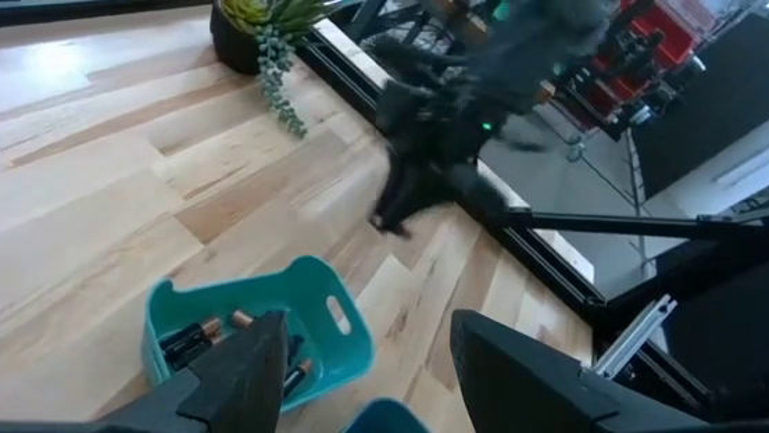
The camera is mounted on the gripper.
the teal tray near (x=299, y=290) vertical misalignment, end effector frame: 4.0 inches down
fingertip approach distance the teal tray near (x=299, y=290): 9.6 inches
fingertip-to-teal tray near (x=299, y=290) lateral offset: 1.6 inches to the left
